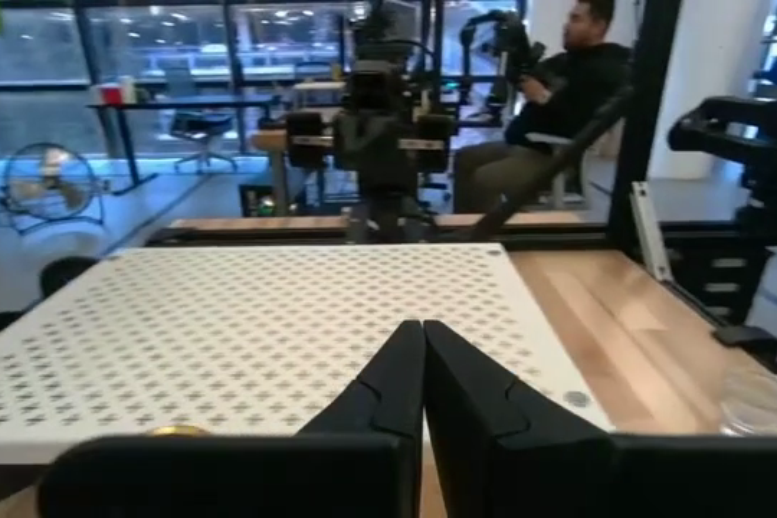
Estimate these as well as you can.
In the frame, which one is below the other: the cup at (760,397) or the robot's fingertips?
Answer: In the frame, the cup at (760,397) is below the robot's fingertips.
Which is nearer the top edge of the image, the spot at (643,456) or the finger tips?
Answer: The finger tips are closer to the top edge than the spot at (643,456).
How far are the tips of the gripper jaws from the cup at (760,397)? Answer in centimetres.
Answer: About 32 cm straight-line.
